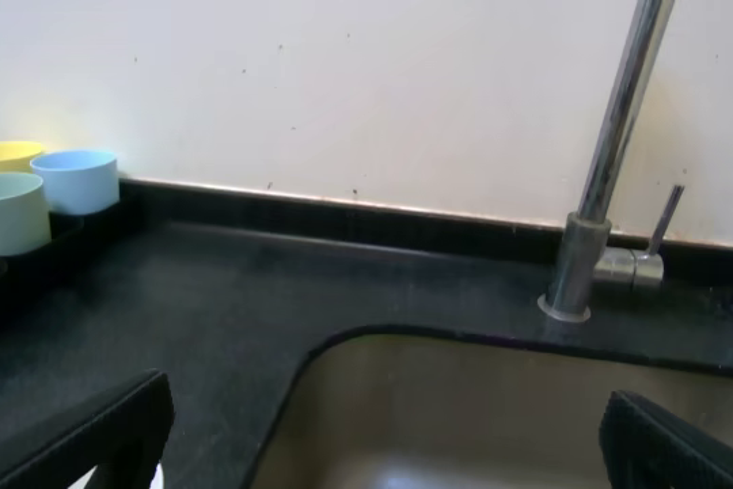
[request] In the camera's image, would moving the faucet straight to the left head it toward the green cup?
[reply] yes
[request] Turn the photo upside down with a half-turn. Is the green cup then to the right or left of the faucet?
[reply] right
